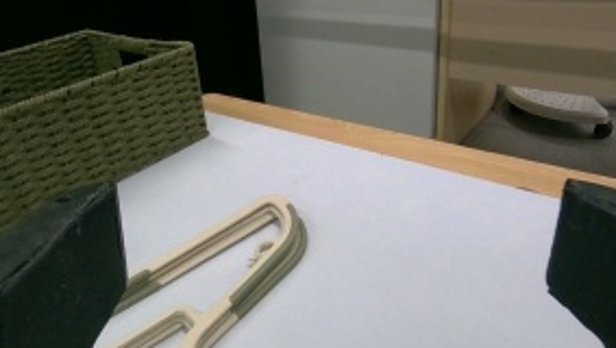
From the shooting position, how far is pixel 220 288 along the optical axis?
366mm

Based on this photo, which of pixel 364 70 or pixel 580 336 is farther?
pixel 364 70

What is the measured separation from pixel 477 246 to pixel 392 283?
8.1 cm

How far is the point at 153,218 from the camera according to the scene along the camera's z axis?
0.457 metres

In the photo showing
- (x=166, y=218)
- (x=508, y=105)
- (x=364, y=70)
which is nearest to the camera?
(x=166, y=218)

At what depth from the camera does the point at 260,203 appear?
1.443ft

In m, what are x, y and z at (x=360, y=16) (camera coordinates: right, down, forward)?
(0.178, -0.541, 1.621)

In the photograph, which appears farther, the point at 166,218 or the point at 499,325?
the point at 166,218

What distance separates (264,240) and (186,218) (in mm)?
91

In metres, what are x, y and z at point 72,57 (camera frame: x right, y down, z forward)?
(-0.353, -0.175, 0.695)

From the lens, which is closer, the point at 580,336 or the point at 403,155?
the point at 580,336

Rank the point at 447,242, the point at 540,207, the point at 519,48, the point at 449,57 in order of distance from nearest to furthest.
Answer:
the point at 447,242, the point at 540,207, the point at 519,48, the point at 449,57

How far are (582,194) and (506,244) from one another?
1.035 ft

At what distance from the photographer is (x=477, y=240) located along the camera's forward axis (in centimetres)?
38.9

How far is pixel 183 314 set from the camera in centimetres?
33.4

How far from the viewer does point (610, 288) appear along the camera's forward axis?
84mm

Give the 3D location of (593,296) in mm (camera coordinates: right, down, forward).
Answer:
(52, 23, 88)

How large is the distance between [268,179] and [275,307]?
7.29 inches

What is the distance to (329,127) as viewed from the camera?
25.57 inches

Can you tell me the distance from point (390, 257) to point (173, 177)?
269 mm

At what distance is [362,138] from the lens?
0.610 meters

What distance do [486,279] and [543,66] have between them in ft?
4.033

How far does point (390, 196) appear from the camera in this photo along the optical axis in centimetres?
45.7
